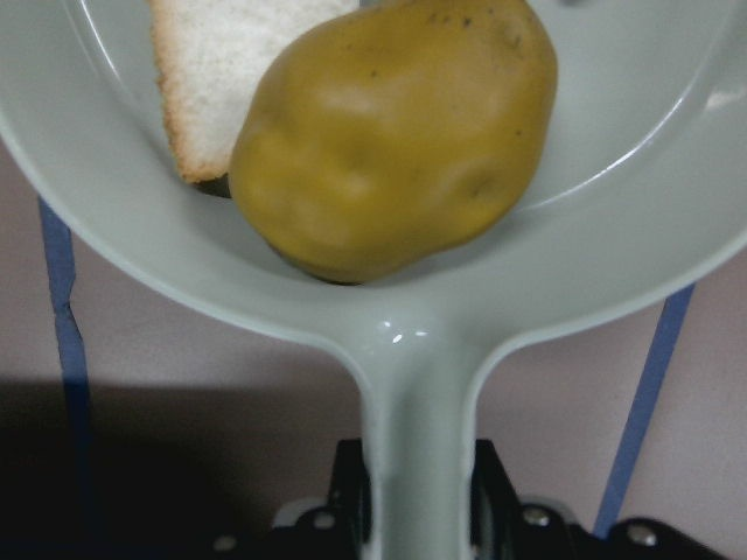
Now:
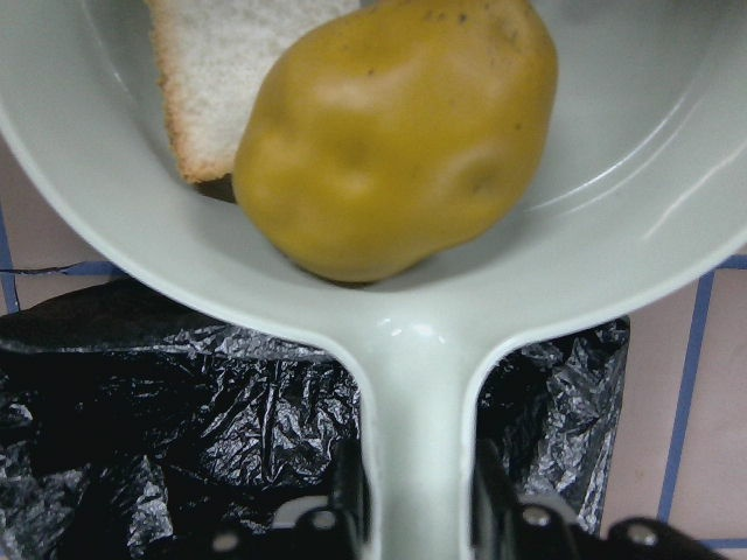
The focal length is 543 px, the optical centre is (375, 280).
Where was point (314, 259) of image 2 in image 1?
moved
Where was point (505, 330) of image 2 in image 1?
moved
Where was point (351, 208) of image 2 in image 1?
moved
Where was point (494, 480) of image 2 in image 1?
on the gripper
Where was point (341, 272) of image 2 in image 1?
moved
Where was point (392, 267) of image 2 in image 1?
moved
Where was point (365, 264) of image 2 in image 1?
moved
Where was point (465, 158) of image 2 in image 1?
moved
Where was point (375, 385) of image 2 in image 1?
moved
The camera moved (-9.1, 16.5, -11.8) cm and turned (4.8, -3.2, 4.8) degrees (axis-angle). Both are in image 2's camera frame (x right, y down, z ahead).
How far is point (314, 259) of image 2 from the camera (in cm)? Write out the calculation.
Match in image 1: it moved, so can't triangulate
Depth by eye: about 14.1 cm
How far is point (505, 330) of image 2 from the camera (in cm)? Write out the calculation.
Match in image 1: it moved, so can't triangulate
Depth by eye: about 14.7 cm
